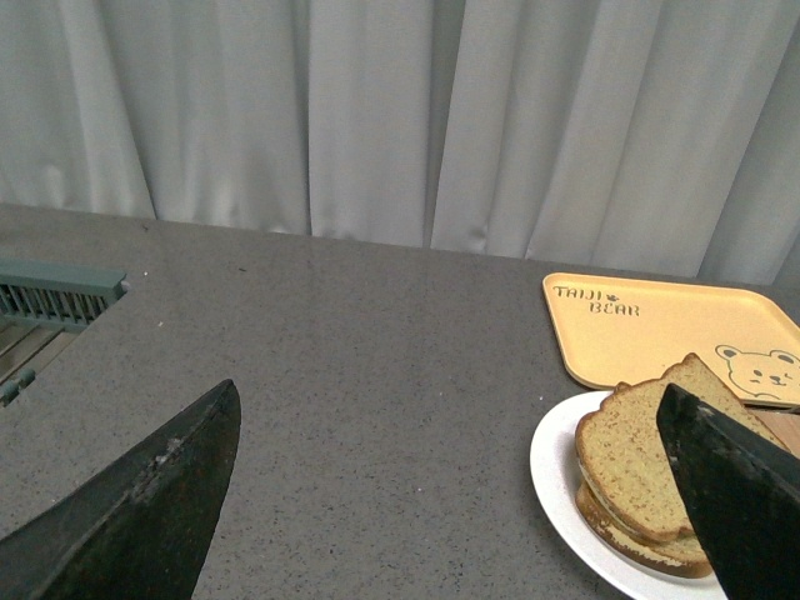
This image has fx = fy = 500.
My fingers vs the slice near (623, 463): how far apart, left to right in cm? 15.5 right
Is the plate near (554, 463) to the gripper's left or to its right? right
How far forward until the jaws are level with the slice near (623, 463) in cm? Leave out the unit. 18.1
Robot self-check: advance 9 cm in gripper direction; still short of the plate near (554, 463)? Yes
